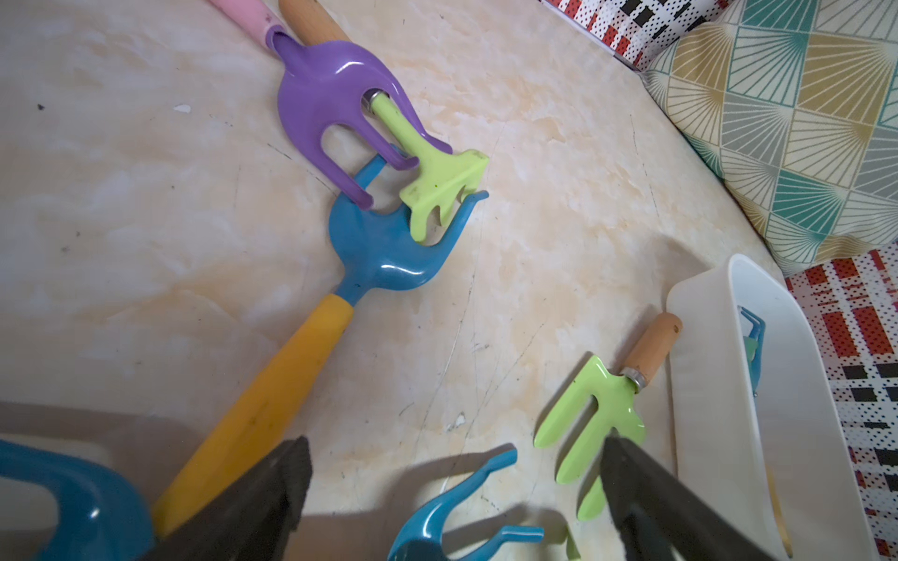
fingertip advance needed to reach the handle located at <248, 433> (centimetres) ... 2.4
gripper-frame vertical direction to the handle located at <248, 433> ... down
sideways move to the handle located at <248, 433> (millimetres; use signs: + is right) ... -82
